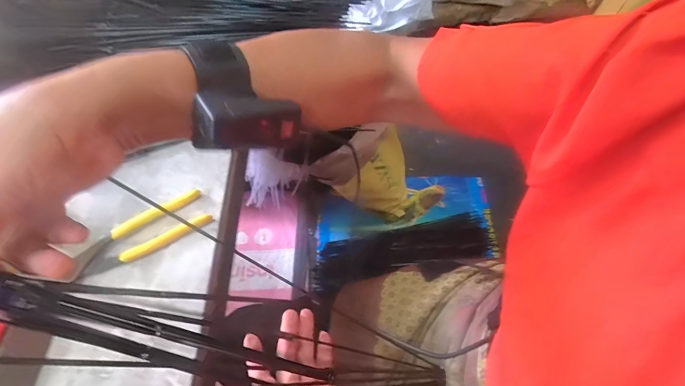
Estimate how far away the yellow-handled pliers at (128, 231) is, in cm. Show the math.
Edges: (75, 277), (210, 215)
Physical span across the line of sight ≈ 17.2 cm
Span in the image = sqrt((210 - 75)^2 + (277 - 215)^2) = 149 px
Focal length ≈ 360 px
Depth = focal length * physical span / span in the image = 360 * 17.2 / 149 = 41.6 cm
